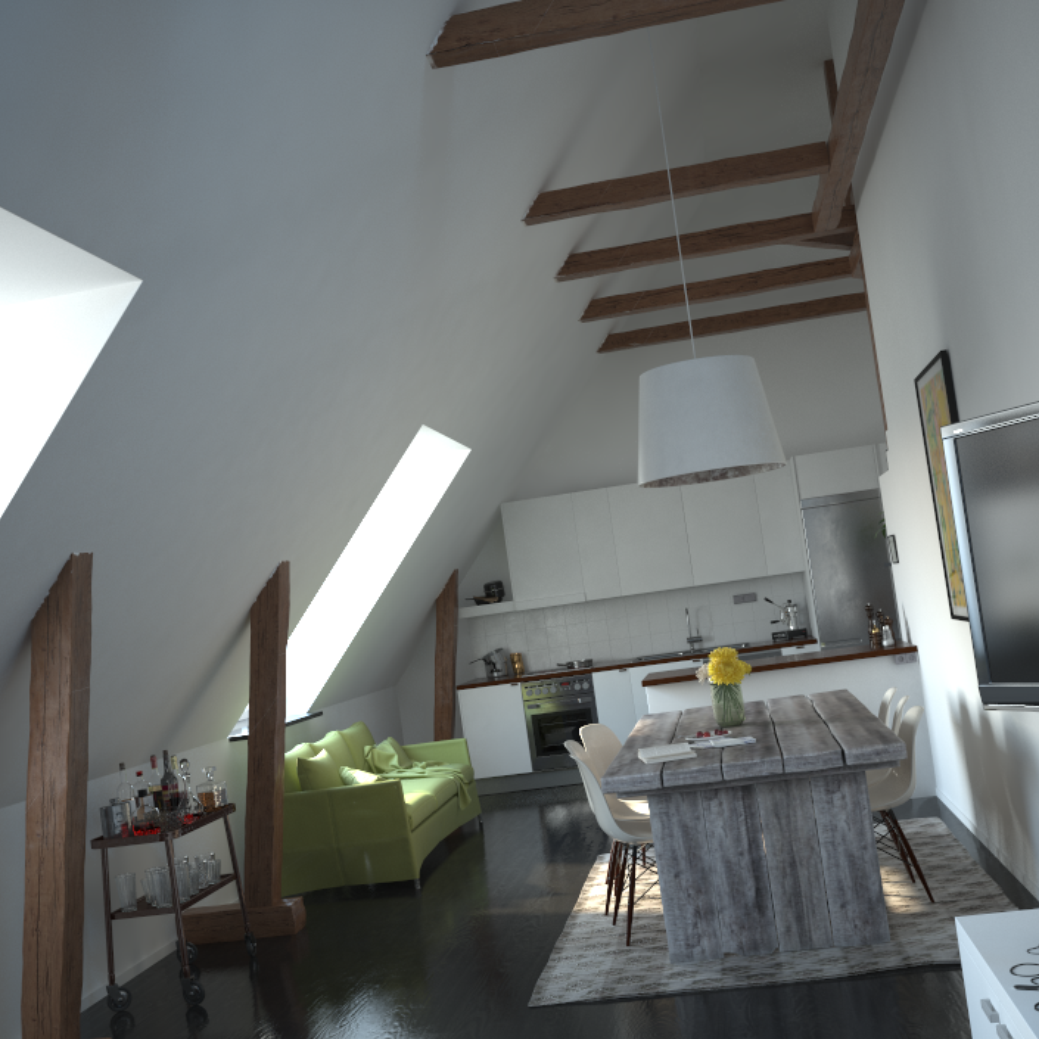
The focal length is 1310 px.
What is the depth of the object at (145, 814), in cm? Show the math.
Endpoints: (142, 787), (147, 835)
True size ≈ 20.2 cm
Size in pixels = sqrt((147 - 142)^2 + (835 - 787)^2) = 48 px
Depth = focal length * true size / size in pixels = 1310 * 20.2 / 48 = 551.3 cm
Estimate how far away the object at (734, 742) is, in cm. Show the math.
Endpoints: (707, 744), (755, 738)
True size ≈ 20.3 cm
Size in pixels = sqrt((755 - 707)^2 + (744 - 738)^2) = 48 px
Depth = focal length * true size / size in pixels = 1310 * 20.3 / 48 = 554.0 cm
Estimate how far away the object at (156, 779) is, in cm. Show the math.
Endpoints: (154, 754), (156, 807)
True size ≈ 24.9 cm
Size in pixels = sqrt((156 - 154)^2 + (807 - 754)^2) = 53 px
Depth = focal length * true size / size in pixels = 1310 * 24.9 / 53 = 615.5 cm
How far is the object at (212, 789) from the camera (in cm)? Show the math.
Endpoints: (210, 766), (210, 812)
True size ≈ 22.1 cm
Size in pixels = 812 - 766 = 46 px
Depth = focal length * true size / size in pixels = 1310 * 22.1 / 46 = 629.4 cm
